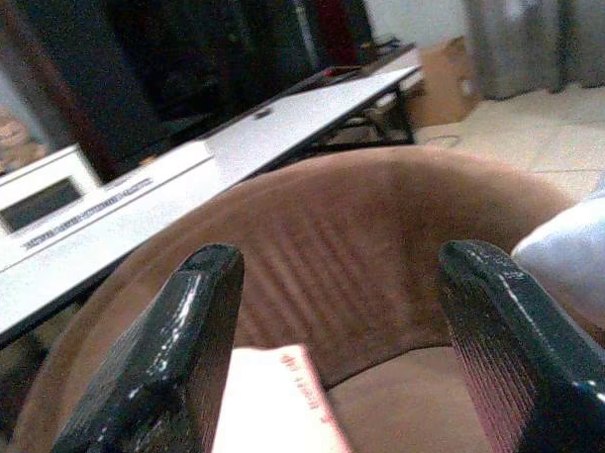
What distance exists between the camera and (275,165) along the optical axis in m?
0.919

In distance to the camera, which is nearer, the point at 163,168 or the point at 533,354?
the point at 533,354

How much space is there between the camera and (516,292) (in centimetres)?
7.0

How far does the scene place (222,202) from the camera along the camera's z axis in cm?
75.5

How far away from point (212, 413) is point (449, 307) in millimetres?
58

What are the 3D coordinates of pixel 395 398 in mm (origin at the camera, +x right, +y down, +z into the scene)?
(152, 280, 659)

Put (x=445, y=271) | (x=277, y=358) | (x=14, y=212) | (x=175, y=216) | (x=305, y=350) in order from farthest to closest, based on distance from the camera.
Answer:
(x=14, y=212)
(x=175, y=216)
(x=305, y=350)
(x=277, y=358)
(x=445, y=271)

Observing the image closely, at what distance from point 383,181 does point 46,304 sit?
599 mm

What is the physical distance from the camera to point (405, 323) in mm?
723

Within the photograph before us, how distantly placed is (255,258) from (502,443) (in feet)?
2.119

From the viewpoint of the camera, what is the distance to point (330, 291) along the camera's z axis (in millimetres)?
708

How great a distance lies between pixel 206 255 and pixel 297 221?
630 mm

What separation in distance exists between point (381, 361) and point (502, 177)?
1.256 feet

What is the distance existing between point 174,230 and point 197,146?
1.597 feet

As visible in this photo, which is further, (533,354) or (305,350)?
(305,350)

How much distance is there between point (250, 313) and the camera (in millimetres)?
689

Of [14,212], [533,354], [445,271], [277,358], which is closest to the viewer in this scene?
[533,354]

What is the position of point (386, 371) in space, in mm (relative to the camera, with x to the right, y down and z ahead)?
(150, 259, 721)

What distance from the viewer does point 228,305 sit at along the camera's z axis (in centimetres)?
8.6

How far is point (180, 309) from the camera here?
0.227ft

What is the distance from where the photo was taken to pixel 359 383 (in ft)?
2.360

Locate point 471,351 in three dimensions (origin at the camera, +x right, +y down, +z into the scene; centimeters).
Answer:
(3.5, 2.6, 8.3)
